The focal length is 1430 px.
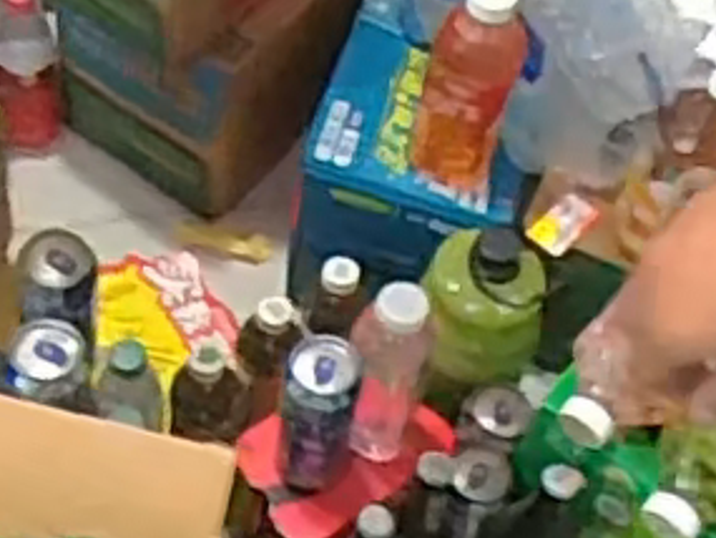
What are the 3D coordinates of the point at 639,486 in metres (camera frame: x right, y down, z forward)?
(0.213, 0.164, 1.143)

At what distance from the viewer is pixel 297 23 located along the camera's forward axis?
1474 millimetres

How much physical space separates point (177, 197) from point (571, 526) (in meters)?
0.576

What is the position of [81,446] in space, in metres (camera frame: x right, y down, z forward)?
(-0.179, 0.115, 0.928)

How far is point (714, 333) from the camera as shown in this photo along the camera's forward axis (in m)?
0.499

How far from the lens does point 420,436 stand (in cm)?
137.2

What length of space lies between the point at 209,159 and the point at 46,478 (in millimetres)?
647

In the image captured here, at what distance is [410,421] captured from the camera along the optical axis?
4.444ft

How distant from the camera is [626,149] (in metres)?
1.331

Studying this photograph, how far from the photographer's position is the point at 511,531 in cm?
125.3

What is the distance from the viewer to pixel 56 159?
1536 millimetres

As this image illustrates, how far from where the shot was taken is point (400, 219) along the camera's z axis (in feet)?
4.442

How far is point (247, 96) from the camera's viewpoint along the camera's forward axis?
57.68 inches

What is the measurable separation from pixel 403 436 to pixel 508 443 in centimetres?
11.8

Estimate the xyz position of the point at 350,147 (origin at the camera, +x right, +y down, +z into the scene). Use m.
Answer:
(-0.008, -0.117, 1.370)

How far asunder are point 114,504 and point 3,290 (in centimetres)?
33.9
